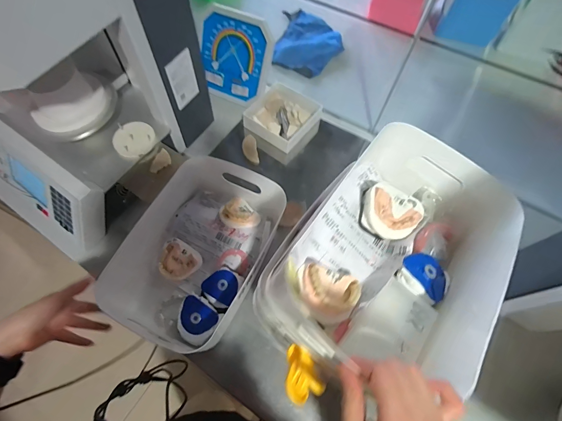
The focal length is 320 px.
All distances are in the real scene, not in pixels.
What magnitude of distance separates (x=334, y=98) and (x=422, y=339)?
0.590 meters

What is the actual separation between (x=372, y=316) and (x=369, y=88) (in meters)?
0.602

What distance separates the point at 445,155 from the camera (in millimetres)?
458

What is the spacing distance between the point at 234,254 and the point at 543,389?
0.466 meters

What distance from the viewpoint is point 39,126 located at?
0.527 metres

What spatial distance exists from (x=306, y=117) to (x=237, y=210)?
305 mm

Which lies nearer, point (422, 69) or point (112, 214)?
point (112, 214)

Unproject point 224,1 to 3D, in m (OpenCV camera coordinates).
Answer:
(-0.190, -0.683, 1.017)

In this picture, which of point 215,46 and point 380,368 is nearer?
point 380,368

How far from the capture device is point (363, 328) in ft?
1.229

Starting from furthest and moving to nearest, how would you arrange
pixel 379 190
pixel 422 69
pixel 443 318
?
pixel 422 69
pixel 379 190
pixel 443 318

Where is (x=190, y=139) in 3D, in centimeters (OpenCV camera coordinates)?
(-21.1, -16.4, 70.8)

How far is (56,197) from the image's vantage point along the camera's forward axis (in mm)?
529

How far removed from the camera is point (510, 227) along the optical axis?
0.414 metres

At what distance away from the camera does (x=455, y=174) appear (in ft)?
1.513

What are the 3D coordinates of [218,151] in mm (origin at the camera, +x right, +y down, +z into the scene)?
(-150, -137, 725)

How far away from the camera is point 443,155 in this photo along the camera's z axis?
46.0 centimetres

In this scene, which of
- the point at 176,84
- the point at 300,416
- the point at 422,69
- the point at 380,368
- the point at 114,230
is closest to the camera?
the point at 380,368

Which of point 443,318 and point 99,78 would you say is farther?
point 99,78

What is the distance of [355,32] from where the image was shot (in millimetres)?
895

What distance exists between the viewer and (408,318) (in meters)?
0.381

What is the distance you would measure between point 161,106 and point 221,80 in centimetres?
24.1

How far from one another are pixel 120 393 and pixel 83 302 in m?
0.242
